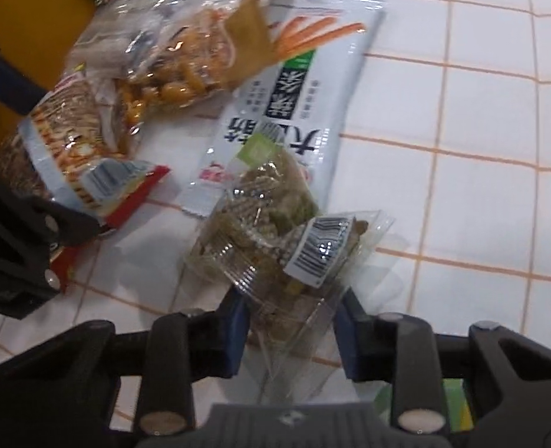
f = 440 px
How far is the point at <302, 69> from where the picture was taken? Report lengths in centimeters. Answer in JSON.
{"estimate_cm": 20.2}

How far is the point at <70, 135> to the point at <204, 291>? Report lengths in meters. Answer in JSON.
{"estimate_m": 0.092}

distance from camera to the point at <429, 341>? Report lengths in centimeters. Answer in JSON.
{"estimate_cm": 8.6}

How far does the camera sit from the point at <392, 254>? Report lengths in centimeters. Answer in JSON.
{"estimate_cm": 17.6}

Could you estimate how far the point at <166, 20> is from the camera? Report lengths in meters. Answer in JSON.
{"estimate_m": 0.204}

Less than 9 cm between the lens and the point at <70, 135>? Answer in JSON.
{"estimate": false}

